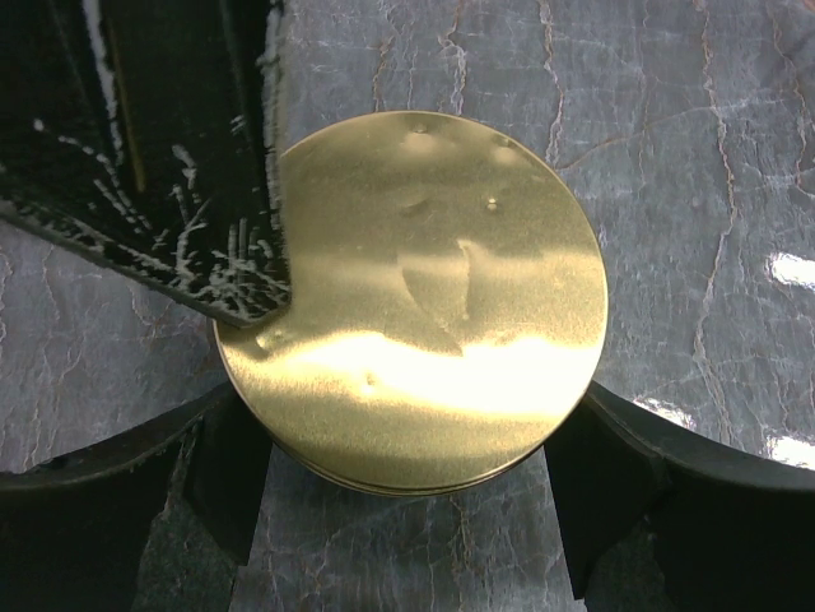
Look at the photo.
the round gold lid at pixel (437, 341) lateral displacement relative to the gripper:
0.6 cm right
